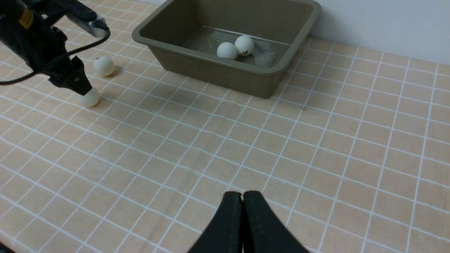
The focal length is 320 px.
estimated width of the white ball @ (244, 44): 37 millimeters.
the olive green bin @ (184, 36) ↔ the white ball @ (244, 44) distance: 153 millimeters.
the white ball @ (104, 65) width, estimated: 38 millimeters.
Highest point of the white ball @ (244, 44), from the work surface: 38 millimeters.
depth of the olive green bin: 707 millimeters.
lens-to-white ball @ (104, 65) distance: 638 millimeters.
